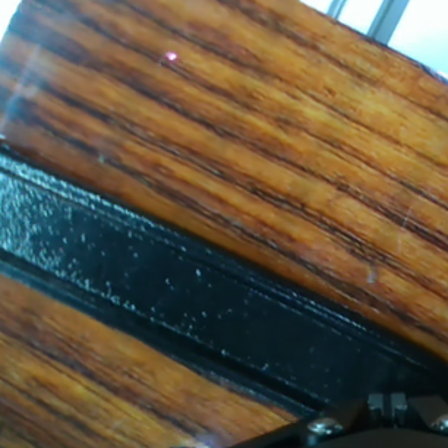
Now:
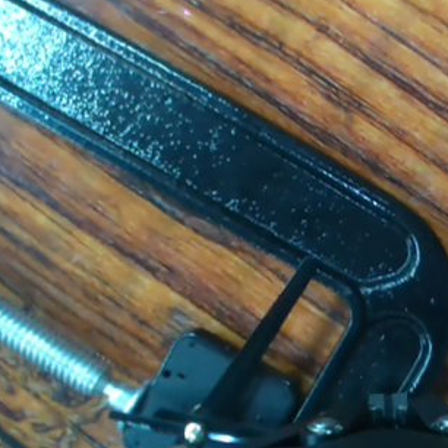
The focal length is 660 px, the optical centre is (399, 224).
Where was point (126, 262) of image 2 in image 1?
[164, 425]
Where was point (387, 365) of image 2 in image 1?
out of view
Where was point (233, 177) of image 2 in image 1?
[266, 343]
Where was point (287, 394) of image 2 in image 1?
out of view
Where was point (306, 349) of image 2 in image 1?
out of view
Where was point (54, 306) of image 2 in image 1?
out of view
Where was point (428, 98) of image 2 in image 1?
out of view
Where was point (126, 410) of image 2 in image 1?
out of view
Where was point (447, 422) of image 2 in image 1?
on the gripper
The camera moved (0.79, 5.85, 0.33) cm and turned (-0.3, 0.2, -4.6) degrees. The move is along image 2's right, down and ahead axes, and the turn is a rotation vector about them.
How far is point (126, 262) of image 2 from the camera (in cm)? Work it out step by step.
Same point in image 1: (164, 425)
Lens distortion: small
Corrected for the turn = (164, 425) rotated by (0.3, -0.2, 4.6) degrees = (147, 402)
Parallax in y = 402 - 262 = 140 px
Pixels from centre = 402 - 224 = 178 px
Depth = (focal length · move down - pixels from centre · move ahead) / parallax = (660 · 5.85 - 178 · 0.33) / 140 = (3861 - 58.74) / 140 = 3802.26 / 140 = 27.2 cm
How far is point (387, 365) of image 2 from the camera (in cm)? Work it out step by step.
Same point in image 1: out of view, so can't triangulate
Depth ≈ 25.8 cm
